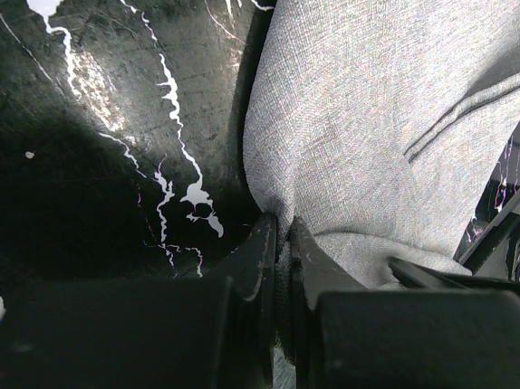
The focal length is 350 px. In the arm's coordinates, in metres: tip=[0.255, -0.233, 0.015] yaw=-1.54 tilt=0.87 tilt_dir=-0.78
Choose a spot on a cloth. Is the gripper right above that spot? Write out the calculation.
Cloth: at (401, 70)
Spot straight below the gripper: (286, 223)
Error right in the image ≈ 0.079 m
Error up in the image ≈ 0.063 m
Image right, in the arm's axes = (cos(yaw), sin(yaw)) = (cos(-1.54), sin(-1.54)) = (0.031, -1.000)
Image up, in the arm's axes = (-sin(yaw), cos(yaw)) = (1.000, 0.031)
Move = error right × image right + error up × image up = 0.079 × (0.031, -1.000) + 0.063 × (1.000, 0.031) = (0.065, -0.077) m
New position = tip + move = (0.255, -0.233) + (0.065, -0.077) = (0.320, -0.310) m
Length of the move = √(0.065² + (-0.077)²) = 0.101 m
Lined up (within 0.02 m)? 0.101 ≥ 0.02, so no
